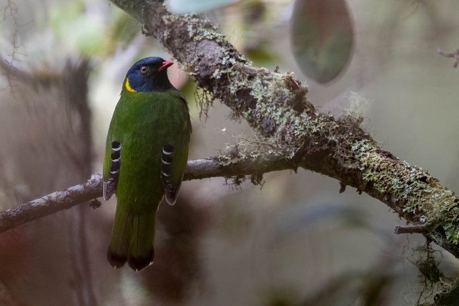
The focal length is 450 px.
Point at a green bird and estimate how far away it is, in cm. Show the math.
Pixel: (144, 159)
Edges: (131, 267), (158, 57)
Size in the image = √((158 − 131)² + (267 − 57)²) = 212 px
Actual size ≈ 17.5 cm
Depth = focal length × actual size / size in the image = 450 × 17.5 / 212 = 37.1 cm
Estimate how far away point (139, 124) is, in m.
0.383
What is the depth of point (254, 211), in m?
0.405
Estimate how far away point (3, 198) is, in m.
0.360
